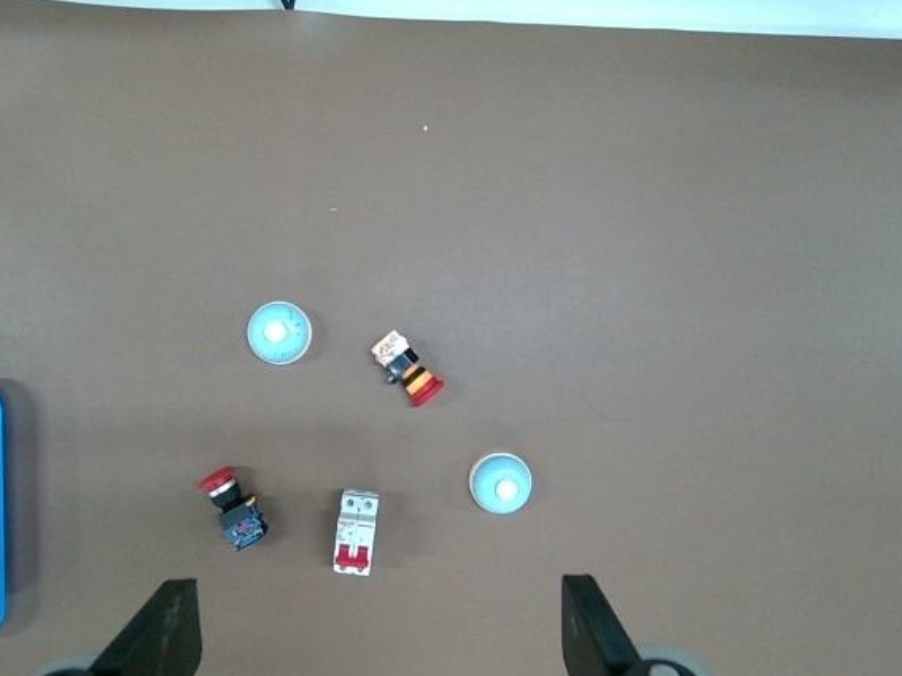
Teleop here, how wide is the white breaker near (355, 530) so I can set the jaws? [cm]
Something like 4 cm.
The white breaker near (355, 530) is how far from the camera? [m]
That's 0.59 m.
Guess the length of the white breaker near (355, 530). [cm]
It measures roughly 8 cm.
